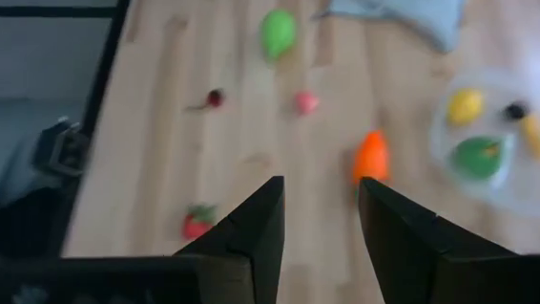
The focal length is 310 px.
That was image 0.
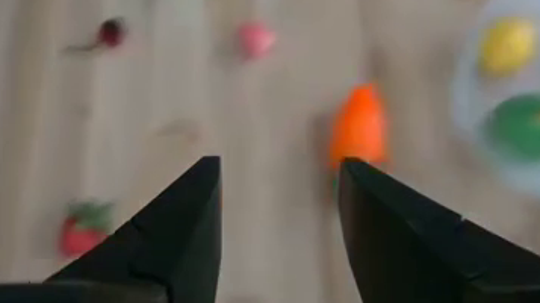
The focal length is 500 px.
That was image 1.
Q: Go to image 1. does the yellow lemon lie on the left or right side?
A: right
